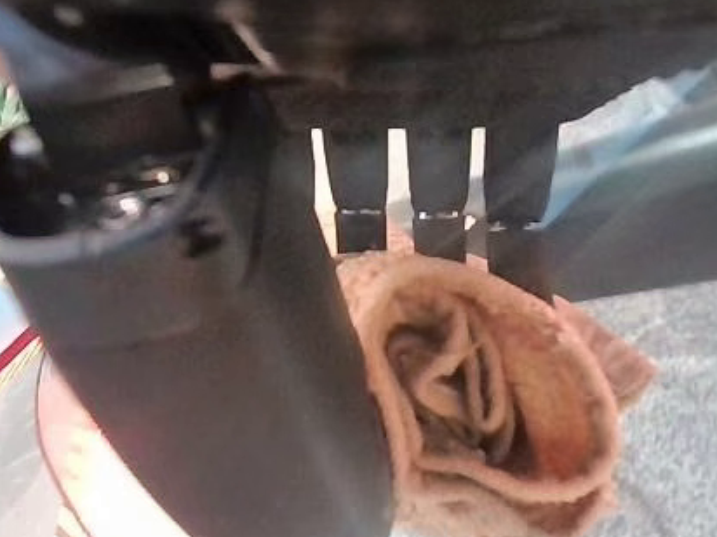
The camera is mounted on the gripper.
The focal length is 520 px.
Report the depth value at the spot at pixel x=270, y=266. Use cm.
About 5.5 centimeters.
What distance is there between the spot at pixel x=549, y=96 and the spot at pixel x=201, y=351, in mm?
About 48 millimeters.
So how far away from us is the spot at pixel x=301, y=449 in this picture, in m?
About 0.067 meters.
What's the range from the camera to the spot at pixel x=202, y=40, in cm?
About 5.0 centimeters.
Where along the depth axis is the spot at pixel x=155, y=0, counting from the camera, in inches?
About 1.8 inches.
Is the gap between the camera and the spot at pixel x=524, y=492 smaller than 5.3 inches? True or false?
True.
